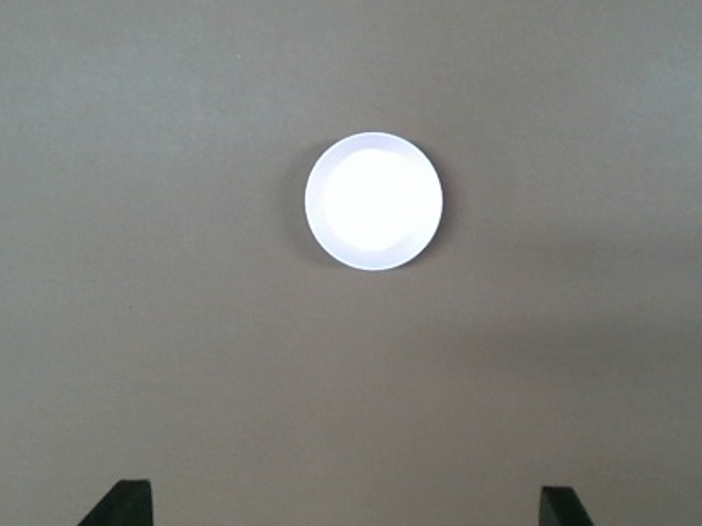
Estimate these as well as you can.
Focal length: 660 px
the white bowl at (373, 202) range from camera (metres):
0.600
the white bowl at (373, 202) width estimate (metres):
0.125
